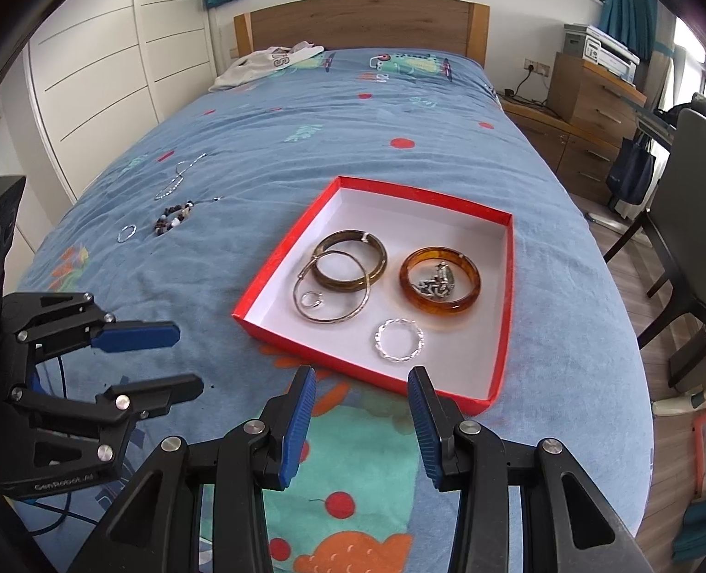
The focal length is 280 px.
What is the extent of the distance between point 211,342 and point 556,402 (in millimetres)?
300

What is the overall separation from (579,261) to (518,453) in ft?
1.043

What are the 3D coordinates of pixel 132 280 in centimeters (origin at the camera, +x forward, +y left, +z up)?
(28.8, 28.9, 1.2)

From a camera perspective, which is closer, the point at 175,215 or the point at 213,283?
the point at 213,283

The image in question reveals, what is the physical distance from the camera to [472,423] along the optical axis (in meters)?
0.075

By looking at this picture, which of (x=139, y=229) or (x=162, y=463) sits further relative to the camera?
(x=139, y=229)

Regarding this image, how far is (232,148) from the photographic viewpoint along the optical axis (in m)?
0.485

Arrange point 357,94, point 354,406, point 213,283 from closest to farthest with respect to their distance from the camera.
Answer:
point 354,406, point 213,283, point 357,94

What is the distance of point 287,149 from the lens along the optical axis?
1.492ft

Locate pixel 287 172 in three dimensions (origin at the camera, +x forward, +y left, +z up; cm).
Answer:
(39.2, 9.8, 17.0)

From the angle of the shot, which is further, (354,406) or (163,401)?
(354,406)

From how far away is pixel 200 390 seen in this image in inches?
5.09

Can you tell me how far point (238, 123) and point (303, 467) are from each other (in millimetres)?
737

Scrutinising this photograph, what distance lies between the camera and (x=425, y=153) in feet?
1.375

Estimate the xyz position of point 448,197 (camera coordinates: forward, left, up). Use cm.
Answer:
(27.8, -10.0, 9.5)

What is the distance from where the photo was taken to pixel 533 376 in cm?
18.7

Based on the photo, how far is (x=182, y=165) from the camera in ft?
1.528

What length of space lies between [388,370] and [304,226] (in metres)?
0.163

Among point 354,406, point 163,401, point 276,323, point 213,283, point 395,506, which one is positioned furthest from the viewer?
point 213,283

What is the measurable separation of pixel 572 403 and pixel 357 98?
82.1cm

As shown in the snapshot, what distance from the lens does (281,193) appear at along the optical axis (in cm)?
36.0

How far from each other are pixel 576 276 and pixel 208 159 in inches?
24.54

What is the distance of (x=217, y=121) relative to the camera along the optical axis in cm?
63.4
